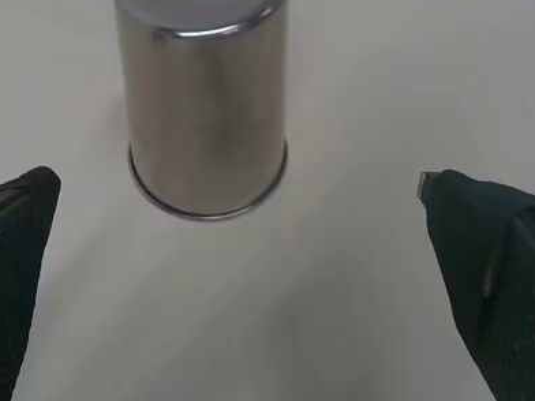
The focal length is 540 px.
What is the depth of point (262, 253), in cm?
18.3
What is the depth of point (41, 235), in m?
0.093
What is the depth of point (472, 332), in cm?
8.1
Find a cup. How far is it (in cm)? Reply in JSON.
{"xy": [202, 74], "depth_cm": 14.1}
